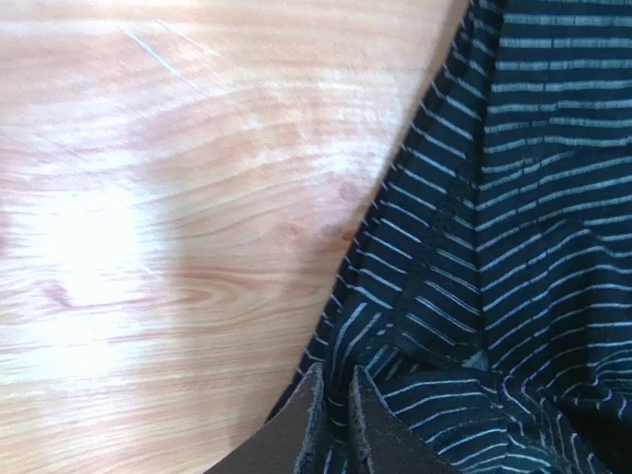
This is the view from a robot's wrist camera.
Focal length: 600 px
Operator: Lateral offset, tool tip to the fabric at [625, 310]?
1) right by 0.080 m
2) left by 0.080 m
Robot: 1
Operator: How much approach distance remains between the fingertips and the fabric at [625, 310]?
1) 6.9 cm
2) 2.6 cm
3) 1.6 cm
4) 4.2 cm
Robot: 2
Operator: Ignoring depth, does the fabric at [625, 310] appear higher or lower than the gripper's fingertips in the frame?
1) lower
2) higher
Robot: 2
